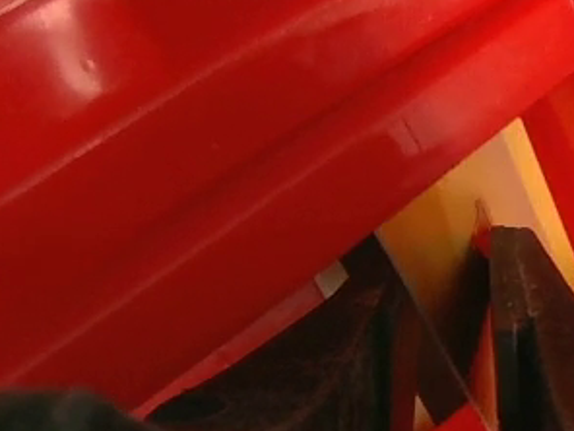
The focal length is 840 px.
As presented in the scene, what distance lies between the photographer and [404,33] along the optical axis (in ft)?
0.293

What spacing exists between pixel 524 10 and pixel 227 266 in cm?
4.2

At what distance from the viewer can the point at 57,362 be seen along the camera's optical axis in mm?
92

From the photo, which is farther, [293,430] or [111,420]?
[293,430]

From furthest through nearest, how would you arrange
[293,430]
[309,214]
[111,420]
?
[309,214], [293,430], [111,420]

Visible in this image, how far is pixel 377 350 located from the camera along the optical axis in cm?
9.7

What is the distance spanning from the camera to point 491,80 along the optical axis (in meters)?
0.091

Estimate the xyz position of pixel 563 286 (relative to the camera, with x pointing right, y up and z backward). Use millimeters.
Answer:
(35, -9, -105)

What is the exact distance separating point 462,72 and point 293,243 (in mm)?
26

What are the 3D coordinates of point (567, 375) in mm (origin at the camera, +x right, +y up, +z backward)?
(26, -15, -77)

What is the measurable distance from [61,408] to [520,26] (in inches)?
2.68

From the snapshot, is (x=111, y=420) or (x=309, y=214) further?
(x=309, y=214)

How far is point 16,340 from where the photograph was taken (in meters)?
0.093

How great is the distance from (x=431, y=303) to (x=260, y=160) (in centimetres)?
5.4

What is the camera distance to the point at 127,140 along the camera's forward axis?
86 millimetres

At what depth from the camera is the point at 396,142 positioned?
9.1 cm

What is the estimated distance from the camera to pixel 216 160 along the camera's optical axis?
0.293 feet

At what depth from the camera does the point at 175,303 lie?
93 mm

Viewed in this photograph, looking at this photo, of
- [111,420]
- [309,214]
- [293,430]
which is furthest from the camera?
[309,214]

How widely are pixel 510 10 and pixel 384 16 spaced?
15 mm

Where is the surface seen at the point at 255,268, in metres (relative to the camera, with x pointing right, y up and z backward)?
(-0.003, -0.006, -0.095)

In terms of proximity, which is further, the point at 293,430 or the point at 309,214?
the point at 309,214
